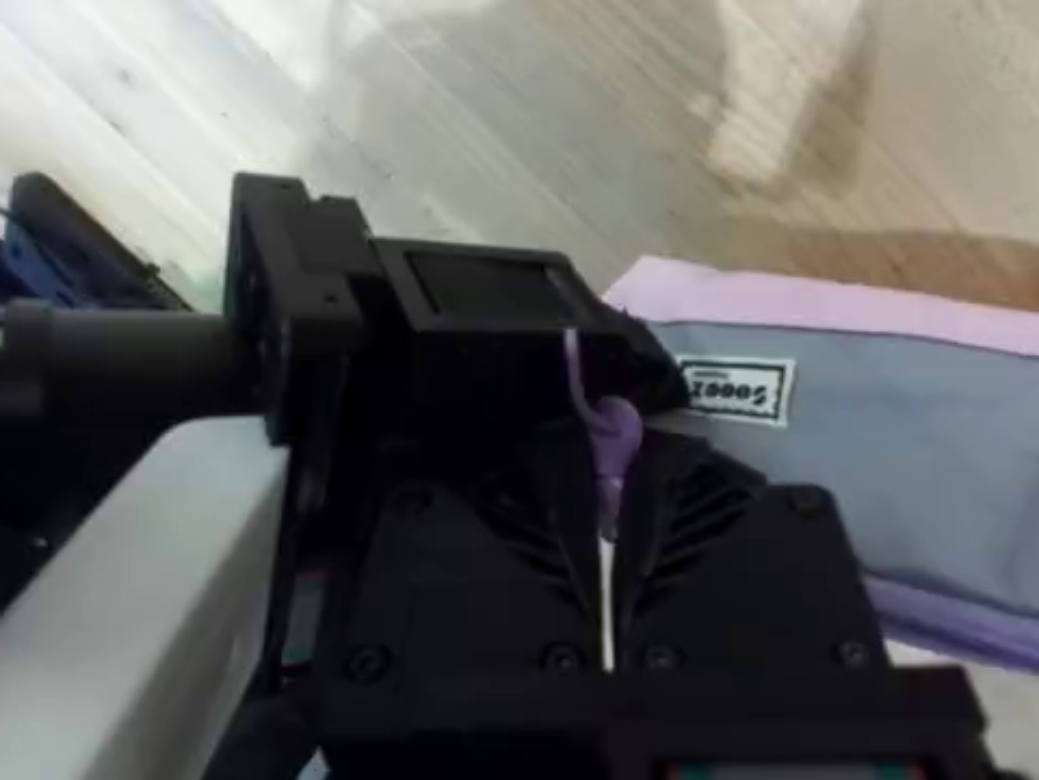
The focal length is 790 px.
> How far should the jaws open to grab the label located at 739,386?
approx. 0.7 inches
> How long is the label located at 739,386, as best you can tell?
approx. 1.1 inches
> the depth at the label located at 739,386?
approx. 9.1 inches
